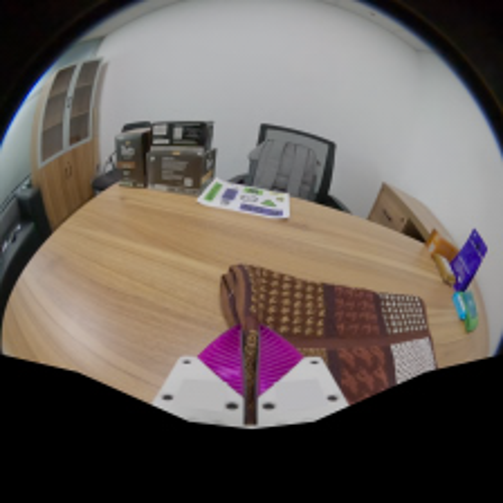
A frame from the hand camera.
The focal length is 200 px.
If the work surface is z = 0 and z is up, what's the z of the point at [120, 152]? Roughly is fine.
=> roughly 10 cm
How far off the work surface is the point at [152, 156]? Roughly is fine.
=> roughly 9 cm
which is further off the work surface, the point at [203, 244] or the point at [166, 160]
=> the point at [166, 160]
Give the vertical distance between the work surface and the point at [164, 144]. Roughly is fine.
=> roughly 11 cm
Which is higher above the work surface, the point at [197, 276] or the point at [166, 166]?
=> the point at [166, 166]
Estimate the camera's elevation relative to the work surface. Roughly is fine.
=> roughly 20 cm
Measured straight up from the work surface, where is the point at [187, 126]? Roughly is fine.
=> roughly 15 cm
